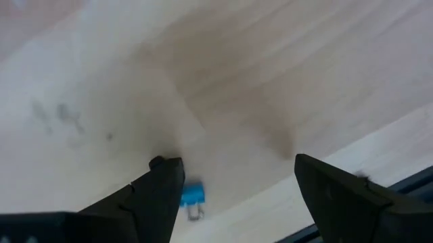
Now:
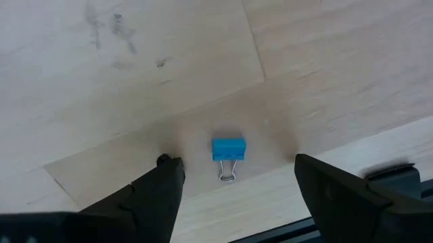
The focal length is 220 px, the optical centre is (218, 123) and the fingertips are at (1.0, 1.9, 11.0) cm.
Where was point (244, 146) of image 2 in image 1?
[203, 194]
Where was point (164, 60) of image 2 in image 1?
[112, 132]
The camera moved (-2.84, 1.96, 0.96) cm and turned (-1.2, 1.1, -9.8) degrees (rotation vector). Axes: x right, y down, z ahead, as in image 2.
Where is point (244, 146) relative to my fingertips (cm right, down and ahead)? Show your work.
In image 1: (203, 194)
Lens distortion: small
With the camera's turn undone = (203, 194) rotated by (1.2, -1.1, 9.8) degrees = (187, 185)
Shift in x = 187 − 244 = -57 px
Pixels from centre = 187 − 218 = -31 px
Depth = (focal length × move right − pixels from centre × move ahead) / shift = (220 × (-2.84) − (-31) × 0.96) / (-57) = (-624.8 − (-29.76)) / (-57) = -595.04 / (-57) = 10.4 cm
Right of the camera = (x − centre x) × depth / focal length = (244 − 218) × 10.4 / 220 = 1.2 cm
Down from the camera = (y − centre y) × depth / focal length = (146 − 123) × 10.4 / 220 = 1.1 cm
Offset = (right, down, depth) − fingertips = (1.2, 1.1, 10.4) − (1.0, 1.9, 11.0) = (0.2, -0.8, -0.6) cm
Is that point where the fingertips would close? yes
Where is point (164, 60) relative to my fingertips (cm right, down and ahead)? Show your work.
In image 1: (112, 132)
Lens distortion: small
With the camera's turn undone = (112, 132) rotated by (1.2, -1.1, 9.8) degrees = (107, 109)
Shift in x = 107 − 164 = -57 px
Pixels from centre = 107 − 218 = -111 px
Depth = (focal length × move right − pixels from centre × move ahead) / shift = (220 × (-2.84) − (-111) × 0.96) / (-57) = (-624.8 − (-106.56)) / (-57) = -518.24 / (-57) = 9.1 cm
Right of the camera = (x − centre x) × depth / focal length = (164 − 218) × 9.1 / 220 = -2.2 cm
Down from the camera = (y − centre y) × depth / focal length = (60 − 123) × 9.1 / 220 = -2.6 cm
Offset = (right, down, depth) − fingertips = (-2.2, -2.6, 9.1) − (1.0, 1.9, 11.0) = (-3.2, -4.5, -1.9) cm
Is that point where the fingertips would close? no
